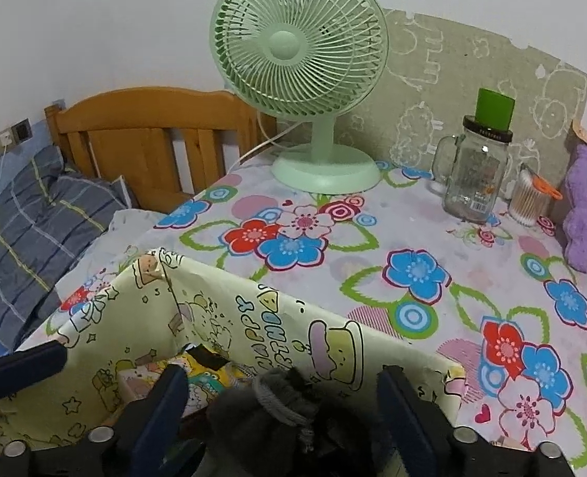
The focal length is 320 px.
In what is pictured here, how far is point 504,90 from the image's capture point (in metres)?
0.400

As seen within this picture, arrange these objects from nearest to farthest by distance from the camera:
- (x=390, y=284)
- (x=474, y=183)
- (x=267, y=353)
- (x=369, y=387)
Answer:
1. (x=369, y=387)
2. (x=267, y=353)
3. (x=390, y=284)
4. (x=474, y=183)

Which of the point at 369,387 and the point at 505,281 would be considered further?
the point at 505,281

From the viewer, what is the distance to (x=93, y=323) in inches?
6.06

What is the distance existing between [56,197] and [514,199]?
1155 millimetres

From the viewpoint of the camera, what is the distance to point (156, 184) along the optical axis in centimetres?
84.9

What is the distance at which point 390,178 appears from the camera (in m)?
0.508

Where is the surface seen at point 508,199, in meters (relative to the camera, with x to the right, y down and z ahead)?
(0.373, -0.082, 0.468)

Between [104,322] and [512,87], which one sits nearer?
[104,322]

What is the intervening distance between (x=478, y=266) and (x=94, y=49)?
41.93 inches

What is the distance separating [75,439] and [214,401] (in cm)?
10.1

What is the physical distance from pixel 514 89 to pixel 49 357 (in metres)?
0.634

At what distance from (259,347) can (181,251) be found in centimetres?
20.9

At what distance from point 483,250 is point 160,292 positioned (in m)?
0.370

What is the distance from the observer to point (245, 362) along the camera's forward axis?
19.8 cm

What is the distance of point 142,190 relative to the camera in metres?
0.886

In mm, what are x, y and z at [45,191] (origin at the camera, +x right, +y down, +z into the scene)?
(-804, -189, 816)

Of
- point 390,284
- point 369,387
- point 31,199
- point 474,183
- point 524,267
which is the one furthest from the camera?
point 31,199

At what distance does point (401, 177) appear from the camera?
51.4 cm

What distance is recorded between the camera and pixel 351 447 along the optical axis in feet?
0.472

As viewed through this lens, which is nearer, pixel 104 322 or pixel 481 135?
pixel 104 322

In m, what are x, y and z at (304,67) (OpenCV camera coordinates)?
(0.013, -0.193, 0.324)

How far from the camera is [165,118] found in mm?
699
